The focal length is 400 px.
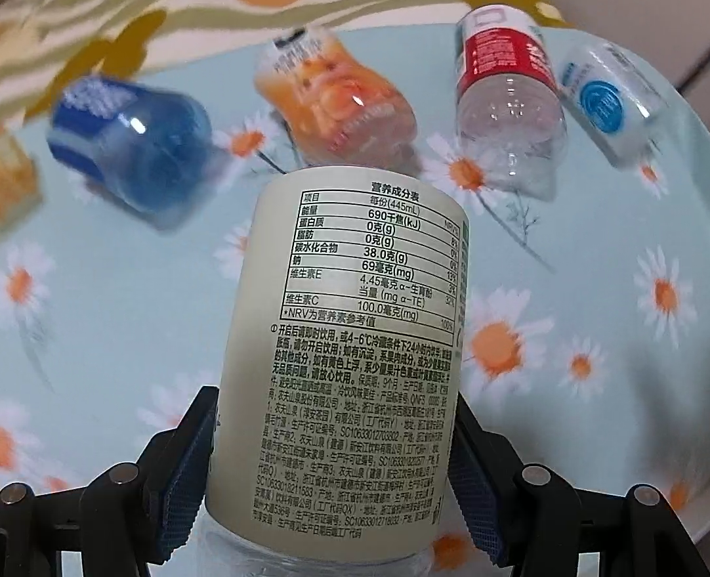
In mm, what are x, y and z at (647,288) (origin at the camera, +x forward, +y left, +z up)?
(207, -186, 0)

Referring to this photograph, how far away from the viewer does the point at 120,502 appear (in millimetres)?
60

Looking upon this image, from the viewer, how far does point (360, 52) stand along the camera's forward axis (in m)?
0.264

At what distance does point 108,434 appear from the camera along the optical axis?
0.547 feet

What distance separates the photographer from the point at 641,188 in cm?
23.5

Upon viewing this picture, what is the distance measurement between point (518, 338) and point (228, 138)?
20.4 centimetres

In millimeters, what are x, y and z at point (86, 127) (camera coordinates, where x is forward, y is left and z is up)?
(163, 137, 84)

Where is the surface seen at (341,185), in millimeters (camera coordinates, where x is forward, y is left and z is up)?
(84, 3, 22)

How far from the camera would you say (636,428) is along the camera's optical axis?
0.176 metres

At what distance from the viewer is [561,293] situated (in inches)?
8.00

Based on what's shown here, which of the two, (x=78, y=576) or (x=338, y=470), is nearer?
(x=338, y=470)

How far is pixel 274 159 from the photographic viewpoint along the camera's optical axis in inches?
8.89

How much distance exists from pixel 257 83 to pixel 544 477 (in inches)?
8.85

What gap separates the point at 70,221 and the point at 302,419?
22.6 cm

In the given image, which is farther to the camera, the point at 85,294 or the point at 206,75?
the point at 206,75

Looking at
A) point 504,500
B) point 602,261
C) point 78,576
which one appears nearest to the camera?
point 504,500

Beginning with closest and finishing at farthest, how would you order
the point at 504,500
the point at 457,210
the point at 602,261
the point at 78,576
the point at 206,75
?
1. the point at 504,500
2. the point at 457,210
3. the point at 78,576
4. the point at 602,261
5. the point at 206,75

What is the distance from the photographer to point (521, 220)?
0.218 meters

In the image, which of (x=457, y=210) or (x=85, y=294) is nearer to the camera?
(x=457, y=210)

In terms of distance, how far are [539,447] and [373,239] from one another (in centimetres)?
15.4

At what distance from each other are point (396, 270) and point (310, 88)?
0.445 ft

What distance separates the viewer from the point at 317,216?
0.083m

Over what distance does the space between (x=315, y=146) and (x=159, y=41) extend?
525 mm
